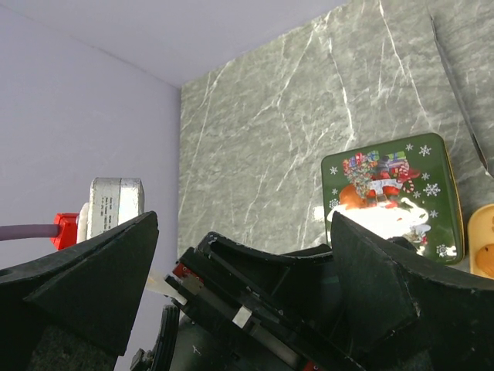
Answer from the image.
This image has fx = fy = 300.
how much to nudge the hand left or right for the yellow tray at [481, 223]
Right: 30 cm.
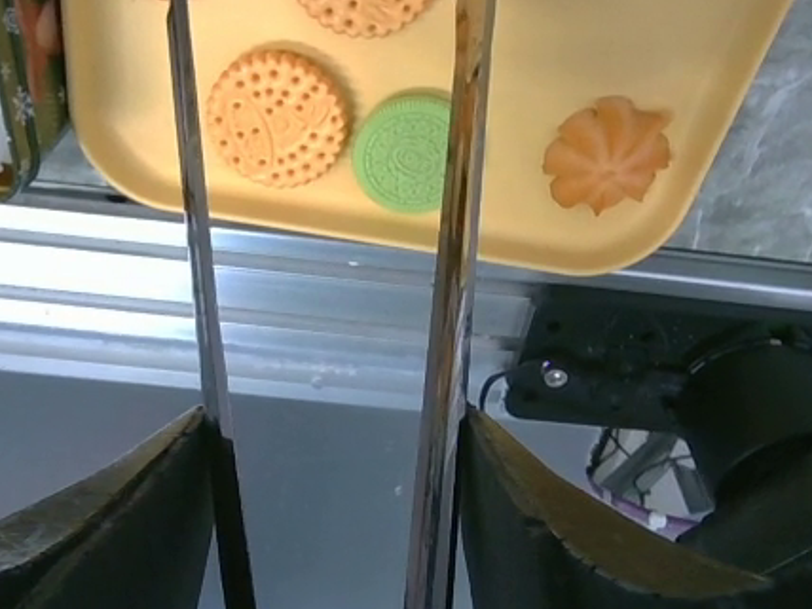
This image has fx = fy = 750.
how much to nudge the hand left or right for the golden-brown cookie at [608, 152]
Right: 9 cm.
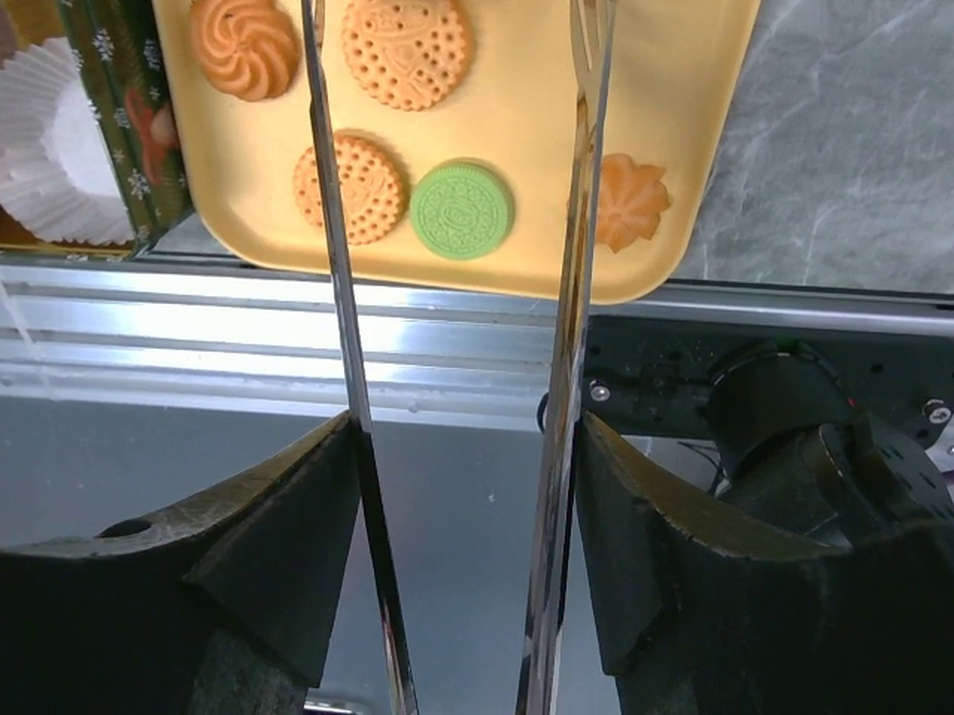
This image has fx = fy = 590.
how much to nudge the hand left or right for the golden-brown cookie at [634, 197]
Right: 7 cm.
